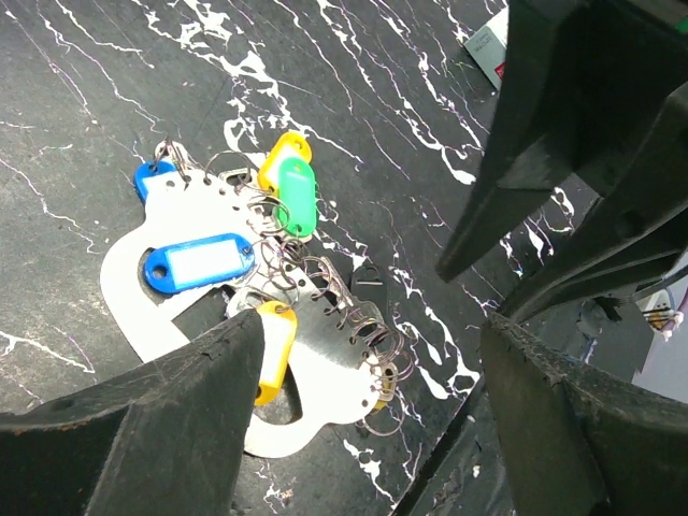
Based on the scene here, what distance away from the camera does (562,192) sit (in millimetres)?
434

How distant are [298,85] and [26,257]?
18.2cm

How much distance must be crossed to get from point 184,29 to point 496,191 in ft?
0.670

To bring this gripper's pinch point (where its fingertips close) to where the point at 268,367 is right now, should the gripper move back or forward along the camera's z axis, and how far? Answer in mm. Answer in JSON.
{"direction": "forward", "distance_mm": 65}

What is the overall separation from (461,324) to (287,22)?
23.3 cm

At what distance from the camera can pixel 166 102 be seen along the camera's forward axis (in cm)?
24.7

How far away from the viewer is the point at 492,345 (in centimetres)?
13.0

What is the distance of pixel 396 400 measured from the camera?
25.6 cm

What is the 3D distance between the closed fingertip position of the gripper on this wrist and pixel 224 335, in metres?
0.049

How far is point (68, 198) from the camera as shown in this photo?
0.206 metres

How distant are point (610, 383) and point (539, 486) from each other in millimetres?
27

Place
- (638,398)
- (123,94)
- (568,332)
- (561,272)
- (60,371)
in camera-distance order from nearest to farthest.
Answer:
(638,398), (561,272), (60,371), (123,94), (568,332)

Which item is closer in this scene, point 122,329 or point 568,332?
point 122,329

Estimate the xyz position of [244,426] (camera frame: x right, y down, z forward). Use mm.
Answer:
(-27, 46, 129)

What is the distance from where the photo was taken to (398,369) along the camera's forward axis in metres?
0.264

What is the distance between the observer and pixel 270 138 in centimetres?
27.4

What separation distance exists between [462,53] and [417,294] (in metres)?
0.260

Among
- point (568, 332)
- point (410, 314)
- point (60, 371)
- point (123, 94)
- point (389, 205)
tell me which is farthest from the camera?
point (568, 332)

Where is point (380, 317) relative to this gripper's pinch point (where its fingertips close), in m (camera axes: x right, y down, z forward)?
(0.012, 0.015, 0.114)

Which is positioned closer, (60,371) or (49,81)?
(60,371)

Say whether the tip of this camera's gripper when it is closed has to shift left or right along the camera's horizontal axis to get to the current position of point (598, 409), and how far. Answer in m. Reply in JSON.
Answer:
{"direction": "right", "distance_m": 0.031}

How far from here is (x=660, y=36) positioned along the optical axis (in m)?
0.116

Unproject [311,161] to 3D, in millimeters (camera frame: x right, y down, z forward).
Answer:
(-19, -58, 284)

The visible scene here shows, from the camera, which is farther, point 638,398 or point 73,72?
point 73,72

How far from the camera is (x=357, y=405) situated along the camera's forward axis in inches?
9.26

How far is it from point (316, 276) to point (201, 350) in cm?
15.0

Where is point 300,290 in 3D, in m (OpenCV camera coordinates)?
(-0.022, 0.017, 0.240)
